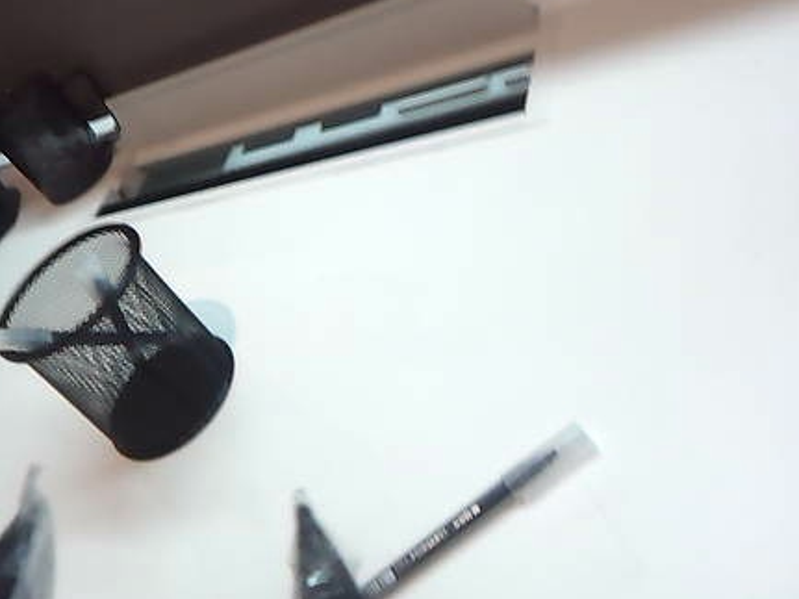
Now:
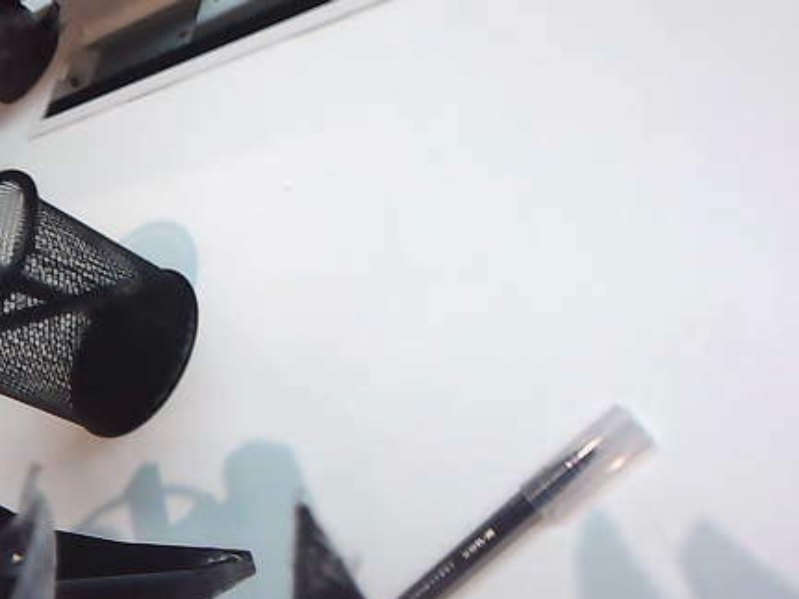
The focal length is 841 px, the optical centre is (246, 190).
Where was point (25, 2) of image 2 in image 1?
[92, 125]
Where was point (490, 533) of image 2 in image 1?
[476, 509]
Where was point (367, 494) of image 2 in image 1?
[375, 493]
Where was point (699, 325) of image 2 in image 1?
[634, 376]
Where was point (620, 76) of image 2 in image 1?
[587, 217]
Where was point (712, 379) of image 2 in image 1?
[641, 410]
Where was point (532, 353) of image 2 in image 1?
[512, 395]
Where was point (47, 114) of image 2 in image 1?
[97, 214]
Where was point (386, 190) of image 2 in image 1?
[403, 283]
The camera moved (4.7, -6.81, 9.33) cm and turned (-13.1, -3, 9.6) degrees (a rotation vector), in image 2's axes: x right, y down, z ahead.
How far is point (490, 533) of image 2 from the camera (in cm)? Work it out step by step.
Same point in image 1: (476, 509)
Lens distortion: small
Without the rotation = (476, 509) rotated by (13.1, 3, -9.6) degrees = (543, 264)
Shift in y = 264 - 533 = -269 px
Pixels from centre = 264 - 190 = 74 px
Depth = (focal length × move down - pixels from centre × move ahead) / shift = (841 × (-6.81) - 74 × 9.33) / (-269) = (-5727.21 - 690.42) / (-269) = -6417.63 / (-269) = 23.9 cm
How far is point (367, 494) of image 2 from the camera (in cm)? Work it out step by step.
Same point in image 1: (375, 493)
Lens distortion: small
Without the rotation = (375, 493) rotated by (13.1, 3, -9.6) degrees = (444, 264)
Shift in y = 264 - 494 = -230 px
Pixels from centre = 264 - 190 = 74 px
Depth = (focal length × move down - pixels from centre × move ahead) / shift = (841 × (-6.81) - 74 × 9.33) / (-230) = (-5727.21 - 690.42) / (-230) = -6417.63 / (-230) = 27.9 cm
